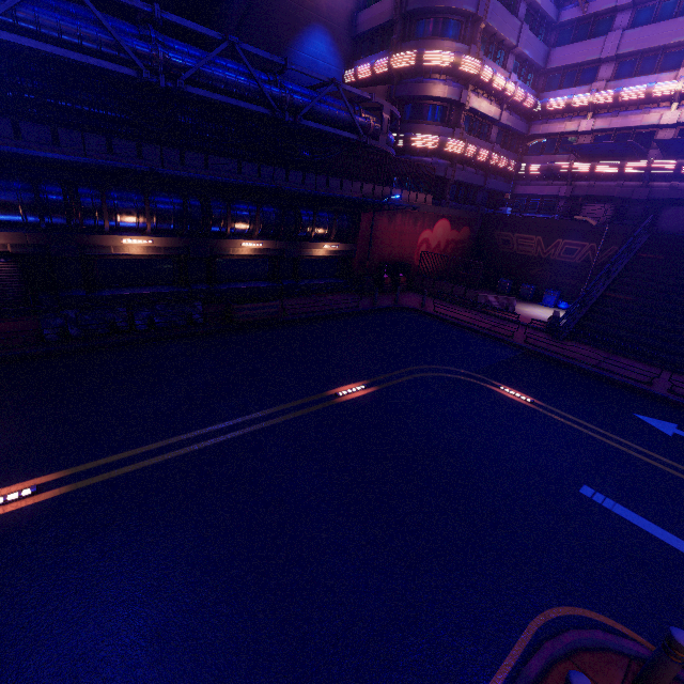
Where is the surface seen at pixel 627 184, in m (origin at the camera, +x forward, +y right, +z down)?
(25.41, 21.24, -11.71)

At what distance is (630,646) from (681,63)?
34.5 meters

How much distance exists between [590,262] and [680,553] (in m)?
23.0

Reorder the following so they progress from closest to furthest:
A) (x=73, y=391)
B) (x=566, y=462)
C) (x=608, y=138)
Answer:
(x=566, y=462)
(x=73, y=391)
(x=608, y=138)

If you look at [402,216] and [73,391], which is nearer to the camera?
[73,391]

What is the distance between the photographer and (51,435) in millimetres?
7465

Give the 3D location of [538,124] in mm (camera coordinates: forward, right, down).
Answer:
(29297, 16800, -18631)

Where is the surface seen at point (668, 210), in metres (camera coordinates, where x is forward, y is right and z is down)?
(24.16, 23.06, -9.32)

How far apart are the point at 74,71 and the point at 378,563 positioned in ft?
58.9

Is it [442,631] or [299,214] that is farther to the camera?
[299,214]

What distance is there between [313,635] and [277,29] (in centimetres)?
3128

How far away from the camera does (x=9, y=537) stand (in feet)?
17.4

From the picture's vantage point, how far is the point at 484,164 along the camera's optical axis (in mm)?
27234

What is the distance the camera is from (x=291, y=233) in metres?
19.3

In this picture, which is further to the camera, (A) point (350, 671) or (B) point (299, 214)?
(B) point (299, 214)

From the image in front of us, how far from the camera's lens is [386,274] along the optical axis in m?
24.0

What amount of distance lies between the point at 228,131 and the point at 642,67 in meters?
29.5

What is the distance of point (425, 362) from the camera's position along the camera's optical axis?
1341cm

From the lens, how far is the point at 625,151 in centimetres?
2402

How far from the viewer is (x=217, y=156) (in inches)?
601

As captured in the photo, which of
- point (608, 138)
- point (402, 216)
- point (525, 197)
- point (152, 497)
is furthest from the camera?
point (525, 197)

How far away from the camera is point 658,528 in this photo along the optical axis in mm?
6816

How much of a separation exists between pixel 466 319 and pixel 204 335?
545 inches
